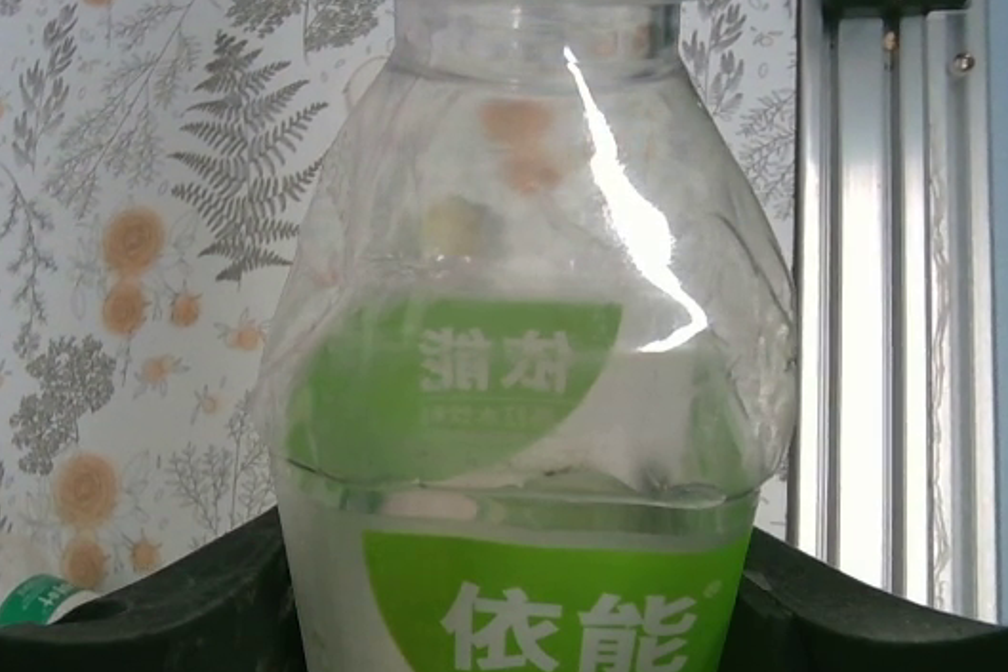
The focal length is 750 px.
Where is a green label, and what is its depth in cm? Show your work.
Location: (572, 657)
Endpoints: (406, 660), (716, 661)
Apparent size = √((716 − 406)² + (661 − 660)²) = 310 px
Actual size ≈ 3.4 cm
Distance from the camera = focal length × actual size ÷ apparent size = 750 × 3.4 ÷ 310 = 8.2 cm
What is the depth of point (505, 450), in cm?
6.9
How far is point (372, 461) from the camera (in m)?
0.071
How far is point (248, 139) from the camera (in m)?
0.436
